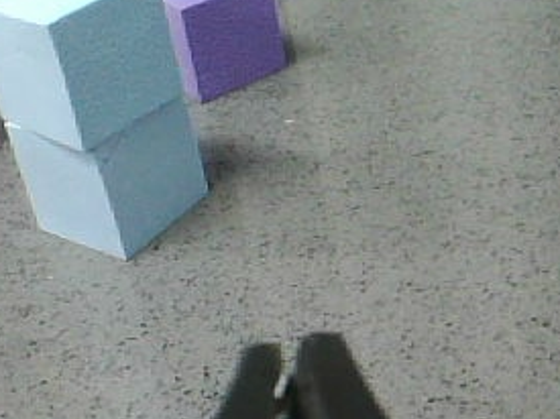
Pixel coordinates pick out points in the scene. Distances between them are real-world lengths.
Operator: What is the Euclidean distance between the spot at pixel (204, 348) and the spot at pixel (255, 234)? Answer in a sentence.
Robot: Going straight from the spot at pixel (204, 348) to the spot at pixel (255, 234) covers 7.4 centimetres.
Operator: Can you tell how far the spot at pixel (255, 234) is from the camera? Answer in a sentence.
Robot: From the viewpoint of this photo, the spot at pixel (255, 234) is 46.1 centimetres away.
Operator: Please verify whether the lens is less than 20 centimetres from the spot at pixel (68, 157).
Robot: Nope.
